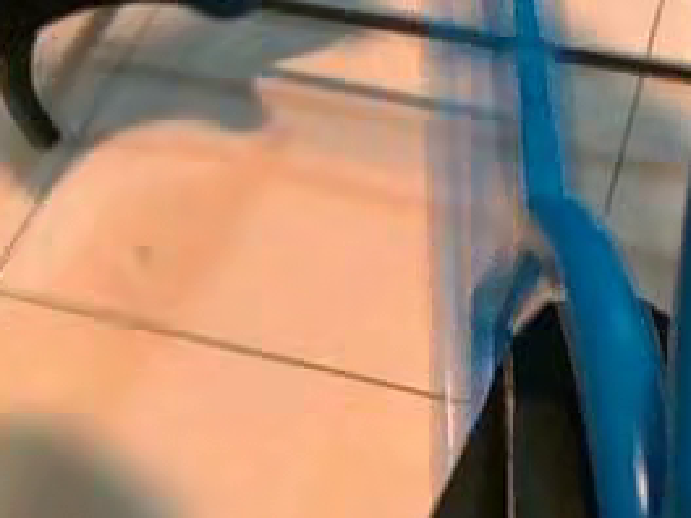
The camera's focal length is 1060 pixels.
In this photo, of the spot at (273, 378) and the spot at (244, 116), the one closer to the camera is the spot at (273, 378).
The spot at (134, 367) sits 836 mm from the camera.
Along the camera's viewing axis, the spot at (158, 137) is 941 mm out.
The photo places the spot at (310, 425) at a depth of 788 mm.
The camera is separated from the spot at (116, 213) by 910 mm.
